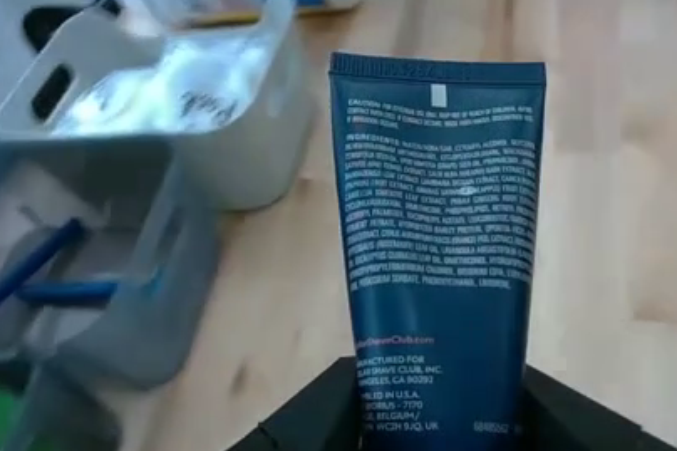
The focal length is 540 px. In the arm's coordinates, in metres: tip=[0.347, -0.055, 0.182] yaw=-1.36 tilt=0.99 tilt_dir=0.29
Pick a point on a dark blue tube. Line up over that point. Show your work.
Dark blue tube: pixel (438, 233)
Going straight down, the gripper lands at: (433, 383)
Error right in the image ≈ 0.003 m
Error up in the image ≈ 0.012 m
Image right, in the arm's axes = (cos(yaw), sin(yaw)) = (cos(-1.36), sin(-1.36)) = (0.209, -0.978)
Image up, in the arm's axes = (-sin(yaw), cos(yaw)) = (0.978, 0.209)
Move = error right × image right + error up × image up = 0.003 × (0.209, -0.978) + 0.012 × (0.978, 0.209) = (0.012, 0.000) m
New position = tip + move = (0.347, -0.055) + (0.012, 0.000) = (0.359, -0.055) m
Length of the move = √(0.012² + 0.000²) = 0.012 m
Lined up before the move (within 0.02 m)? 0.012 < 0.02, so yes
